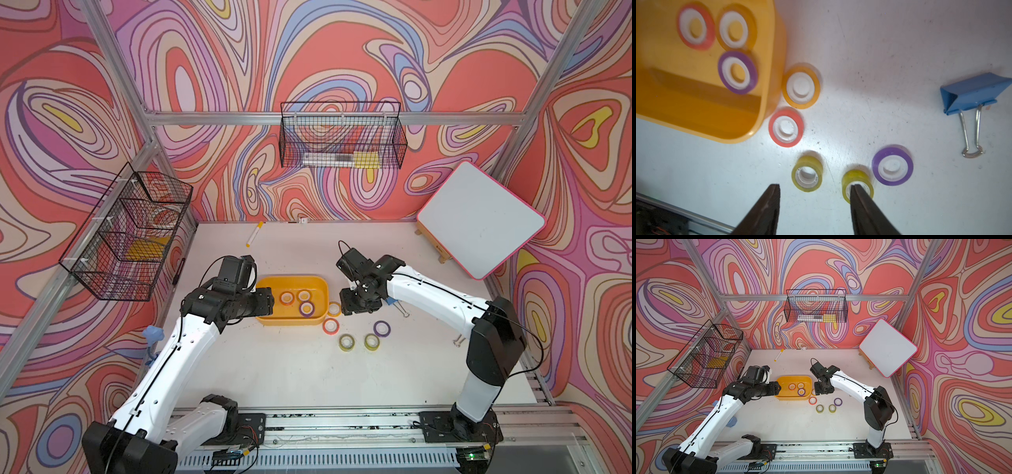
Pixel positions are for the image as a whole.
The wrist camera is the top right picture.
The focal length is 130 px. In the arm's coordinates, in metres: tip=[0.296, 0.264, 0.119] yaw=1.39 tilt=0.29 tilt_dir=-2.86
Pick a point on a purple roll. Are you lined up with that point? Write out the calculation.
Purple roll: pixel (892, 165)
Where the gripper would land: (829, 137)
Gap right in the picture ≈ 0.096 m
Gap up in the picture ≈ -0.037 m
Picture right, in the arm's axes = (cos(yaw), sin(yaw)) = (cos(1.39), sin(1.39)) = (0.180, 0.984)
Picture up, in the arm's axes = (-sin(yaw), cos(yaw)) = (-0.984, 0.180)
Move = gap right · picture right + gap up · picture up = 0.096 · (0.180, 0.984) + (-0.037) · (-0.984, 0.180) = (0.054, 0.088) m
Target = tip + move = (0.296, 0.264) + (0.054, 0.088) = (0.350, 0.352) m
Length of the move = √(0.054² + 0.088²) = 0.103 m
Lined up (within 0.02 m)? 0.103 ≥ 0.02, so no
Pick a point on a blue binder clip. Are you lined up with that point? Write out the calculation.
Blue binder clip: pixel (971, 95)
Where the gripper would land: (829, 137)
Gap right in the picture ≈ 0.159 m
Gap up in the picture ≈ 0.063 m
Picture right, in the arm's axes = (cos(yaw), sin(yaw)) = (cos(1.39), sin(1.39)) = (0.180, 0.984)
Picture up, in the arm's axes = (-sin(yaw), cos(yaw)) = (-0.984, 0.180)
Move = gap right · picture right + gap up · picture up = 0.159 · (0.180, 0.984) + 0.063 · (-0.984, 0.180) = (-0.033, 0.168) m
Target = tip + move = (0.296, 0.264) + (-0.033, 0.168) = (0.263, 0.432) m
Length of the move = √((-0.033)² + 0.168²) = 0.171 m
Lined up (within 0.02 m)? 0.171 ≥ 0.02, so no
